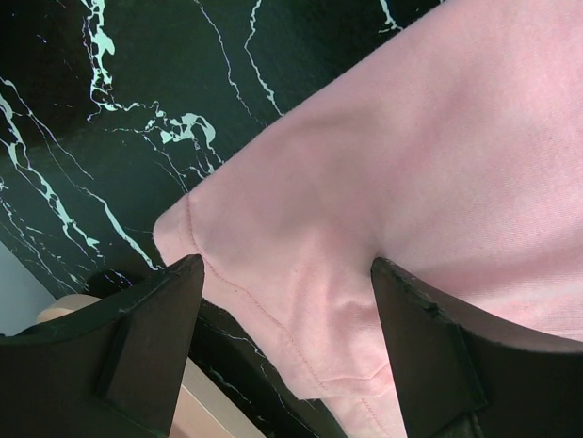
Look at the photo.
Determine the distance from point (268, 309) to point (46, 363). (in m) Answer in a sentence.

Measured point to point, point (268, 309) and point (46, 363) are 0.122 m apart.

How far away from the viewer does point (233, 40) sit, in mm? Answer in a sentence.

Point (233, 40) is at a depth of 131 mm.

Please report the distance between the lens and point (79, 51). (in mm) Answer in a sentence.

Point (79, 51) appears at a camera distance of 164 mm.

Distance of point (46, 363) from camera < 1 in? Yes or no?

no

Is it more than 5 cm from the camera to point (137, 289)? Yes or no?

yes

